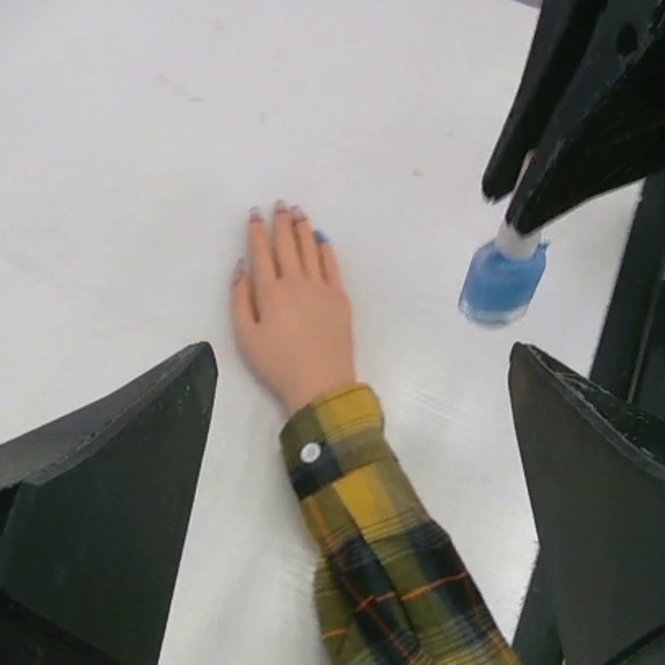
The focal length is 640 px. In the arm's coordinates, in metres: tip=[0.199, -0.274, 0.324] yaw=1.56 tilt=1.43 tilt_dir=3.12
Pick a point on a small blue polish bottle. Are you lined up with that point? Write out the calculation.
Small blue polish bottle: pixel (507, 265)
Going straight down, the gripper lands at: (337, 546)
Gap right in the picture: about 0.060 m
Gap up in the picture: about 0.072 m
Picture right, in the arm's axes = (cos(yaw), sin(yaw)) = (cos(1.56), sin(1.56)) = (0.011, 1.000)
Picture up, in the arm's axes = (-sin(yaw), cos(yaw)) = (-1.000, 0.011)
Move = gap right * picture right + gap up * picture up = 0.060 * (0.011, 1.000) + 0.072 * (-1.000, 0.011) = (-0.071, 0.061) m
New position = tip + move = (0.199, -0.274) + (-0.071, 0.061) = (0.128, -0.213) m
Length of the move = sqrt((-0.071)^2 + 0.061^2) = 0.094 m
Lined up (within 0.02 m)? 0.094 >= 0.02, so no
